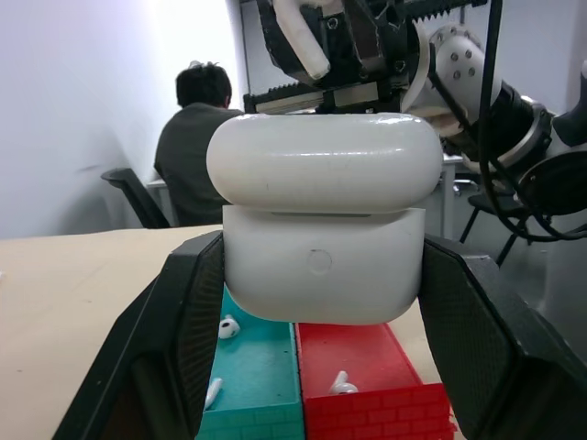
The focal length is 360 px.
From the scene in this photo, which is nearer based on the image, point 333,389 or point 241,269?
point 241,269

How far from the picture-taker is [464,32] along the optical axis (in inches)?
9.94

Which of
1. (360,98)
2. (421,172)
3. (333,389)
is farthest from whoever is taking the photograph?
(333,389)

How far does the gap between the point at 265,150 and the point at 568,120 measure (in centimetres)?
31.4

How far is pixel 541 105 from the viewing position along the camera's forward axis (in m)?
0.294

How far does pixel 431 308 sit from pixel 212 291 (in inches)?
2.07

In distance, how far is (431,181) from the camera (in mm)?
83

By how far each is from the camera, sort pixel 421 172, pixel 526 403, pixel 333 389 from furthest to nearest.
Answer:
pixel 333 389 → pixel 421 172 → pixel 526 403

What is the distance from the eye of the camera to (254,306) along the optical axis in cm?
9.6

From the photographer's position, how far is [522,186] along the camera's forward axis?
304 millimetres

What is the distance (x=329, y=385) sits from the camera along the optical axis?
0.883ft

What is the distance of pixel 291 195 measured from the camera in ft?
0.276

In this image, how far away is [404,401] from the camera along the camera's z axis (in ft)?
0.676

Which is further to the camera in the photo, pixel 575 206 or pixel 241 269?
pixel 575 206

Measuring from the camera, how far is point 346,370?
0.285 metres

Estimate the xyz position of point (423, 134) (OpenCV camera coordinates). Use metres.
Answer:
(0.031, -0.020, 0.084)

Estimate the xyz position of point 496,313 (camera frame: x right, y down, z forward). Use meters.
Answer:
(0.035, 0.016, 0.061)

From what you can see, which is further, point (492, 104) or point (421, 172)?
point (492, 104)

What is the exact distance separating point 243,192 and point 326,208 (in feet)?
0.067

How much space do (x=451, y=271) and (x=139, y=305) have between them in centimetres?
6.5

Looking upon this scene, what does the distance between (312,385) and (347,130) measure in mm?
238

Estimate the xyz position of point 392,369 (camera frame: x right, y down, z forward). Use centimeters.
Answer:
(7.8, 11.8, 27.9)

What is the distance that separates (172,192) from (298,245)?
106.6 cm
